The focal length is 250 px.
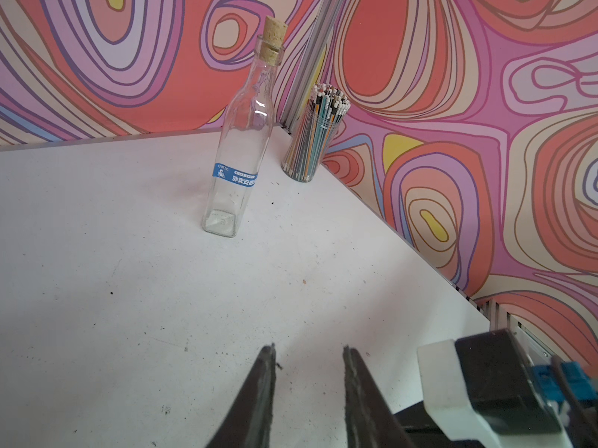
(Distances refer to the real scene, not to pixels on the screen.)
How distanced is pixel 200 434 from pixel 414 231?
0.608 meters

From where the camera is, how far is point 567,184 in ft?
1.494

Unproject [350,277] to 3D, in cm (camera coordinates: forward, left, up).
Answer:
(45.3, -9.4, -9.0)

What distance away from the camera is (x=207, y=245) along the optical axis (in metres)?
0.379

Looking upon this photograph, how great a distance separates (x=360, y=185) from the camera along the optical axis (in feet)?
2.371

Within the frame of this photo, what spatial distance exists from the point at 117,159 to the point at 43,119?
105 millimetres

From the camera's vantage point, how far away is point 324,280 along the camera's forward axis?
0.425 m

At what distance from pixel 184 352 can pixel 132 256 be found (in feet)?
0.438

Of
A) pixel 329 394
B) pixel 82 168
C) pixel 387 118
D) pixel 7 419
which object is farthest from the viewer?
pixel 387 118

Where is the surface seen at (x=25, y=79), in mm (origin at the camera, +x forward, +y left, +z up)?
(347, 369, 183)

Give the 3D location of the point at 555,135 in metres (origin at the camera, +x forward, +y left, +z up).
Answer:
(0.447, -0.474, 0.153)

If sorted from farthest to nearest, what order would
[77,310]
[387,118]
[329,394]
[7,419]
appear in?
1. [387,118]
2. [77,310]
3. [7,419]
4. [329,394]

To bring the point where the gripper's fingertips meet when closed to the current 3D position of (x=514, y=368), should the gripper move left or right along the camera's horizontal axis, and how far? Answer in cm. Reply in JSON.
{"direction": "right", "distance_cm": 9.3}

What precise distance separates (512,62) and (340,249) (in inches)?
18.11

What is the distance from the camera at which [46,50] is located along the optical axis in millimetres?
344

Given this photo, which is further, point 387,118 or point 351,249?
point 387,118

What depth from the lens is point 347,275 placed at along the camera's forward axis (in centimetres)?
45.3

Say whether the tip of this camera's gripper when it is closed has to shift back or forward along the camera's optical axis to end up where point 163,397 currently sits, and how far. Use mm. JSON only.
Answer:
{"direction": "forward", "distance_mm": 152}

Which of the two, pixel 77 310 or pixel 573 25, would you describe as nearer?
pixel 77 310

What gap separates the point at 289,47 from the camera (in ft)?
2.088

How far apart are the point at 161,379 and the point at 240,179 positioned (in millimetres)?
219

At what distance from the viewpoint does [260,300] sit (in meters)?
0.354

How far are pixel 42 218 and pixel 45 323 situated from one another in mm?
131

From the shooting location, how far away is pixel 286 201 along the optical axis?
1.706 feet

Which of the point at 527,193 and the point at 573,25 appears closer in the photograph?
the point at 573,25

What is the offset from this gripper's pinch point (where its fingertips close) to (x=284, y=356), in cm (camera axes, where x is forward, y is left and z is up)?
(22.1, 2.1, -10.6)

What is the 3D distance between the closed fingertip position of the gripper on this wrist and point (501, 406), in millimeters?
88
